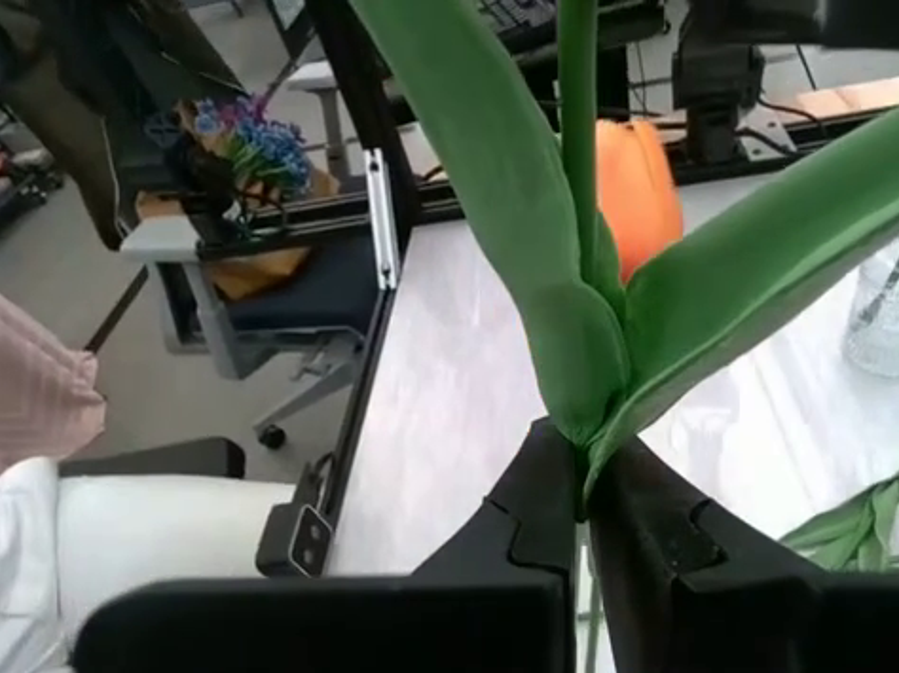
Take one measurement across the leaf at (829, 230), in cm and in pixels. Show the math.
True size ~ 1.7 cm
Edges: (784, 173), (855, 262)
Apparent size = sqrt((855 - 784)**2 + (262 - 173)**2) = 114 px
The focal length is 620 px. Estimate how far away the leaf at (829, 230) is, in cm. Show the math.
Depth = focal length * true size / apparent size = 620 * 1.7 / 114 = 9.2 cm
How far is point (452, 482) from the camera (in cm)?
46.8
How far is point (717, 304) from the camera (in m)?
0.094
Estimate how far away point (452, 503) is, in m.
0.454
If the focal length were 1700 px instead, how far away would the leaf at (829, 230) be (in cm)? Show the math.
Depth = focal length * true size / apparent size = 1700 * 1.7 / 114 = 25.4 cm
